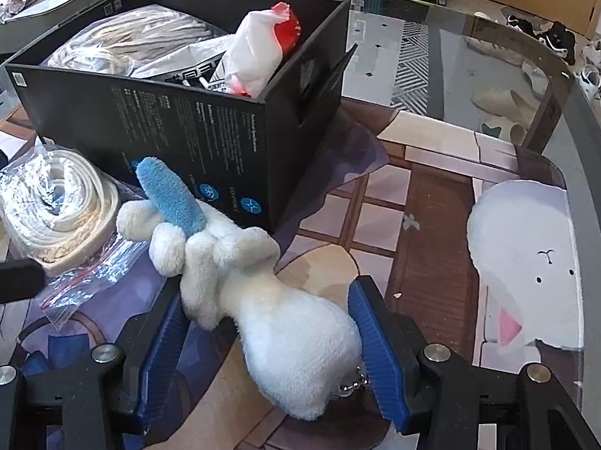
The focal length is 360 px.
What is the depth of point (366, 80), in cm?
28.1
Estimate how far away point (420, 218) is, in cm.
17.3
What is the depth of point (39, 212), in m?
0.157
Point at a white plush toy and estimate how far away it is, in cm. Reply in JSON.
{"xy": [300, 342], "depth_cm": 9.7}
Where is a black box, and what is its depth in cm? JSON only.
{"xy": [241, 153], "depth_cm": 13.7}
